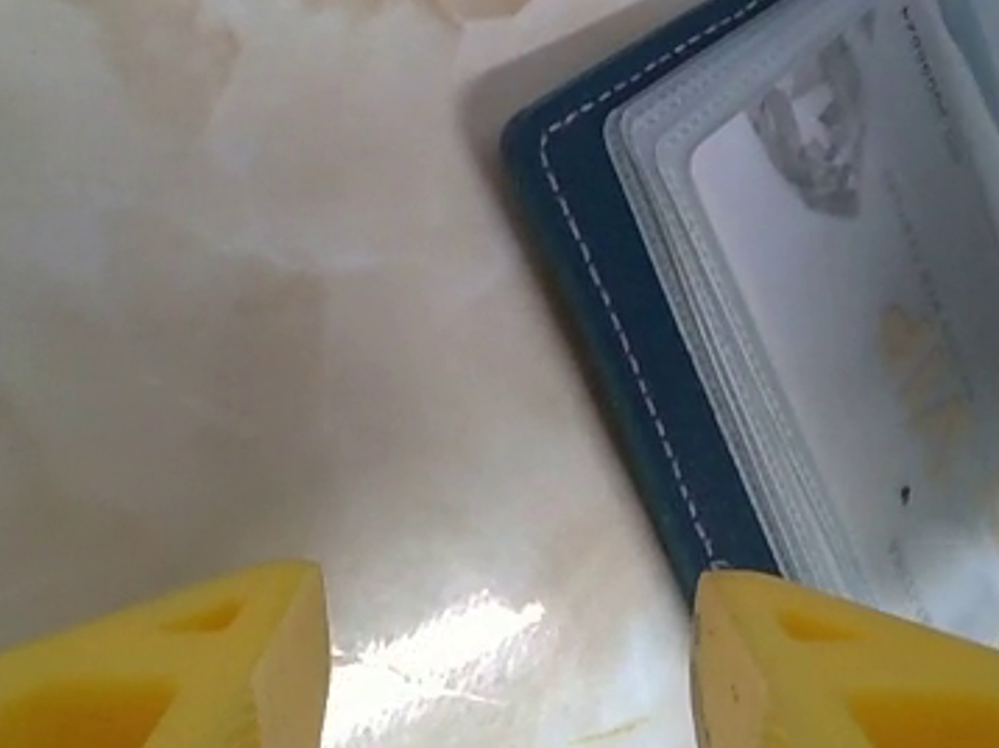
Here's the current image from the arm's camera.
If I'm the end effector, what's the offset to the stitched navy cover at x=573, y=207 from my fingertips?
0.01 m to the right, 0.02 m up and 0.04 m forward
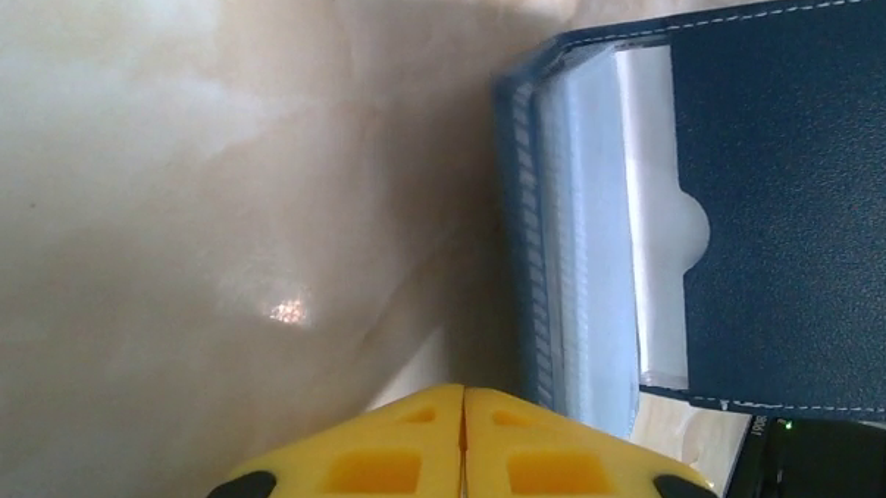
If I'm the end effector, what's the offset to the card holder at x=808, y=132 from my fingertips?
0.07 m to the right, 0.03 m up and 0.04 m forward
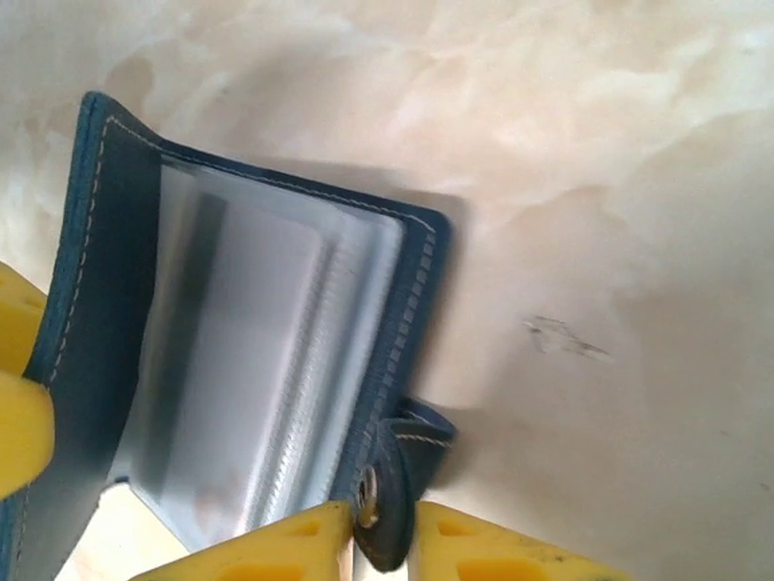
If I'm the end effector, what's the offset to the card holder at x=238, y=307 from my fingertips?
0.04 m to the left, 0.02 m up and 0.06 m forward
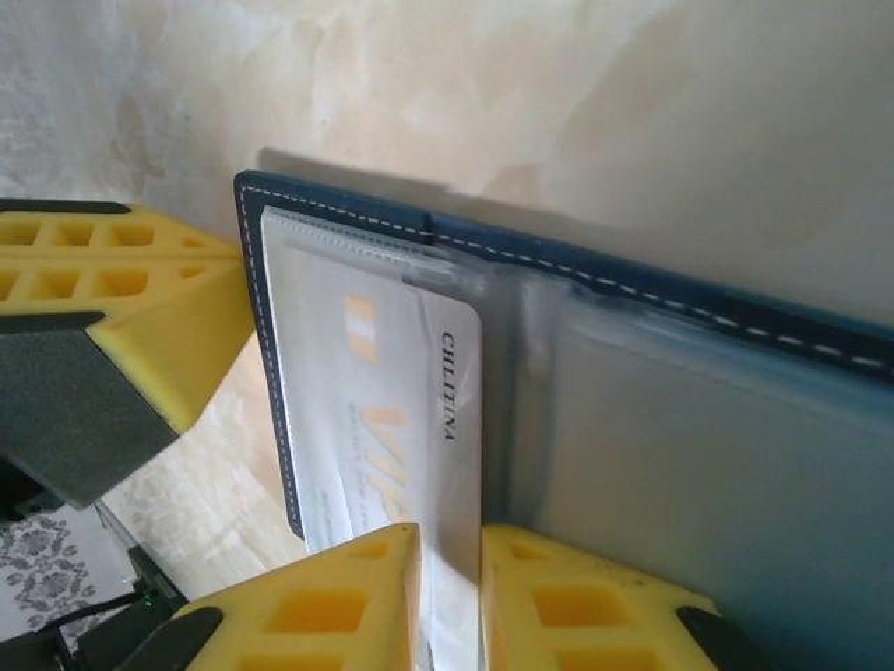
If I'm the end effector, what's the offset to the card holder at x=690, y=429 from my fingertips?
0.03 m to the right, 0.03 m up and 0.01 m back
